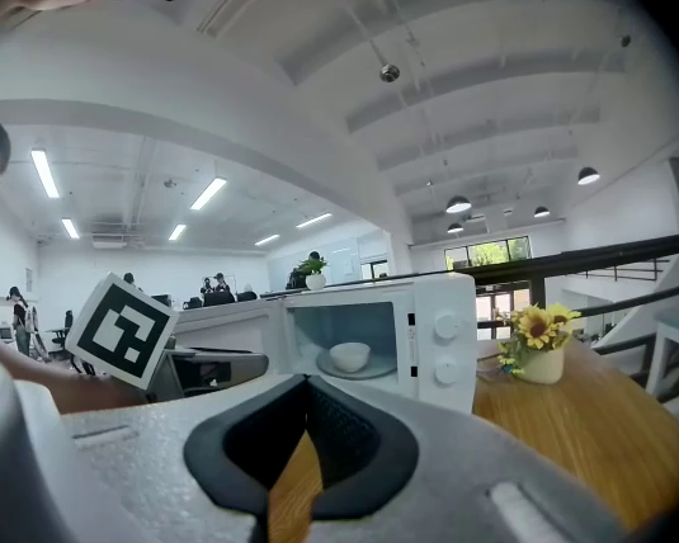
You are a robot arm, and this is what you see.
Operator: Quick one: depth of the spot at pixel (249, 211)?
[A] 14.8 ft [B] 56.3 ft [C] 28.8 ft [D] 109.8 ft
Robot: A
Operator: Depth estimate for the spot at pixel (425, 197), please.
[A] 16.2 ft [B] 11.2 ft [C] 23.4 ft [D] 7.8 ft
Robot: A
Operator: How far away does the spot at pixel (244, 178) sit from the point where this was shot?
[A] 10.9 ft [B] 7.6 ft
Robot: A
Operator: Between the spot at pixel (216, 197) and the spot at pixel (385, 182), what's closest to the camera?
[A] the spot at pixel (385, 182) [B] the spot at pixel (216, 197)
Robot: B
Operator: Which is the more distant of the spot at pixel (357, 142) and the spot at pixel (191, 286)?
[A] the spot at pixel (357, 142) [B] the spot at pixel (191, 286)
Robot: B
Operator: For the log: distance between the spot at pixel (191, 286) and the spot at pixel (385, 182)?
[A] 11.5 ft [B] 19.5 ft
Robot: B
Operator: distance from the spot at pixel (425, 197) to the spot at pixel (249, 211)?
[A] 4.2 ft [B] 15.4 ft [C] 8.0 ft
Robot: B
